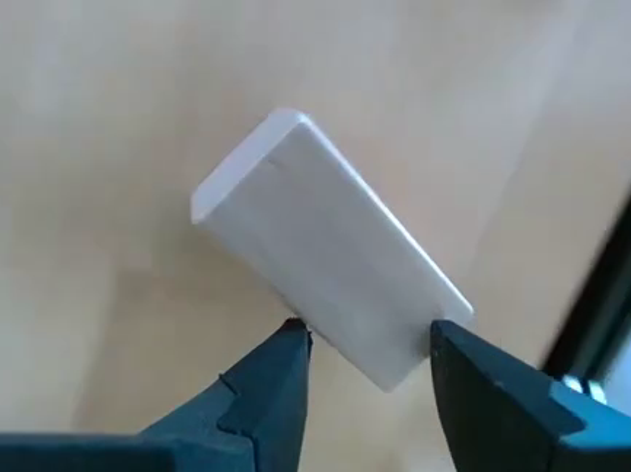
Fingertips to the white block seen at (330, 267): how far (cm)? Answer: 2.9
